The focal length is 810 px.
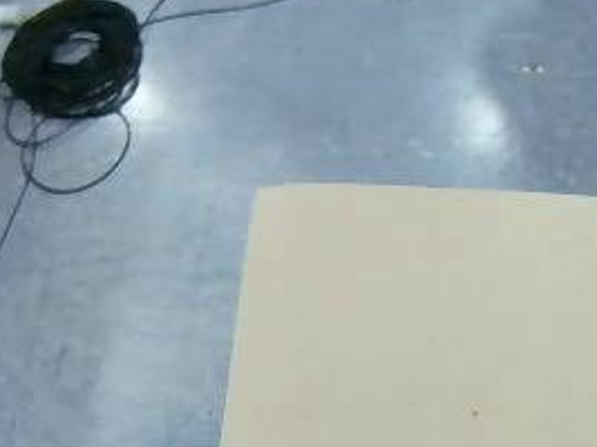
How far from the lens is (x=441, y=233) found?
486 millimetres

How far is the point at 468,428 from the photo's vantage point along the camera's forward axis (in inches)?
16.23

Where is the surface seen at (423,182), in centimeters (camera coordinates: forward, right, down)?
(158.6, 24.5, -8.4)

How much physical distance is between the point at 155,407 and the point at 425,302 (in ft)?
3.365

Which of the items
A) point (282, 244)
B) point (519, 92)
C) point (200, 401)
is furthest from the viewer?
point (519, 92)

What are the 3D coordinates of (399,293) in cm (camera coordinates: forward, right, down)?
(46.4, 5.8, 4.0)

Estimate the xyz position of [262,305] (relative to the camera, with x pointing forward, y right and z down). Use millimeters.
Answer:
(473, -21, 47)

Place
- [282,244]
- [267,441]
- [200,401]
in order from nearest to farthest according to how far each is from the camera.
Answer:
[267,441]
[282,244]
[200,401]

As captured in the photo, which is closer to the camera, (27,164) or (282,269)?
(282,269)

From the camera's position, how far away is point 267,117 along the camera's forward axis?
172.7cm

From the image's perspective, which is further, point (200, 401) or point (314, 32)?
point (314, 32)

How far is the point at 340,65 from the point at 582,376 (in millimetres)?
1448

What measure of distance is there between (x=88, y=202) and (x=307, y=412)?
1.316 meters

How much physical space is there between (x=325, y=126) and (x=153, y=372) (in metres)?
0.626

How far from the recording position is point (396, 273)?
47.2cm

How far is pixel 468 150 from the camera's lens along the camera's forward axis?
64.01 inches

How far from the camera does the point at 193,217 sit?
5.264 ft

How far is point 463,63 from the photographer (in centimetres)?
177.9

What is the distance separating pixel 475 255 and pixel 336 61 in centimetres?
139.0

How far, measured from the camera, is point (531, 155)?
1611 millimetres

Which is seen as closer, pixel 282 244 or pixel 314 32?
pixel 282 244

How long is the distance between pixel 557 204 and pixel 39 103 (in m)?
1.526

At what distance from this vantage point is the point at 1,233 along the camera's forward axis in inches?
64.48
